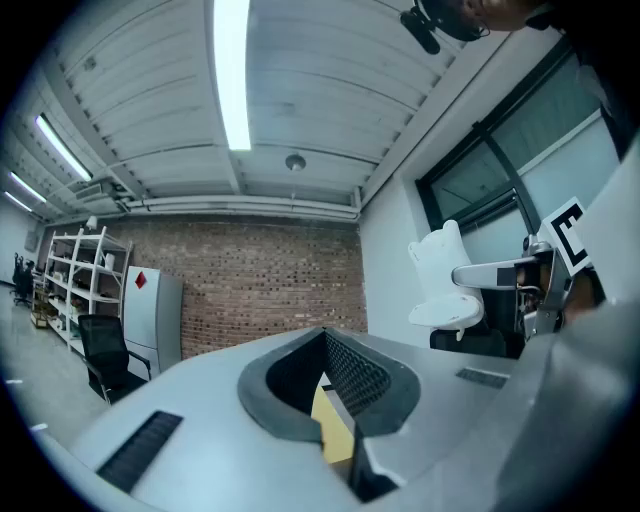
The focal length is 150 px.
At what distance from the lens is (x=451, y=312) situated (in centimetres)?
14.8

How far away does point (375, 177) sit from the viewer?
1756 mm

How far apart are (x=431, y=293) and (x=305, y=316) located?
6.144 feet

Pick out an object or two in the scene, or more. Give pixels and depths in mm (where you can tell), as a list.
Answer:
- soap dish (446, 279): 172 mm
- point (324, 337)

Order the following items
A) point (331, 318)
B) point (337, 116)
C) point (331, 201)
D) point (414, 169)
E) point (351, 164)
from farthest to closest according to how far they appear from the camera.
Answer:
point (331, 201)
point (331, 318)
point (351, 164)
point (414, 169)
point (337, 116)

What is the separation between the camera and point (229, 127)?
83.1 centimetres

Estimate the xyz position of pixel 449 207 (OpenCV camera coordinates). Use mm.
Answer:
(1429, -522, 1355)

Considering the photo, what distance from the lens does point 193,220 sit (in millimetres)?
1812

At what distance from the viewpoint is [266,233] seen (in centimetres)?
204.5

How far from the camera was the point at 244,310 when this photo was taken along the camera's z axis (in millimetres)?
1696

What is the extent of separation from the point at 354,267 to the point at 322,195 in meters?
1.21

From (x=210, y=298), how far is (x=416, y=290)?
2342 millimetres

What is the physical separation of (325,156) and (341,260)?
1404mm

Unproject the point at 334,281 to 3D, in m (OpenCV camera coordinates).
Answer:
(0.179, 0.387, 2.095)

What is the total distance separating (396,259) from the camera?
5.193ft

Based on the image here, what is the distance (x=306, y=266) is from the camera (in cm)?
205.5

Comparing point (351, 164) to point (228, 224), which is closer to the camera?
point (351, 164)

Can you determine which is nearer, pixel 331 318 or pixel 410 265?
pixel 410 265
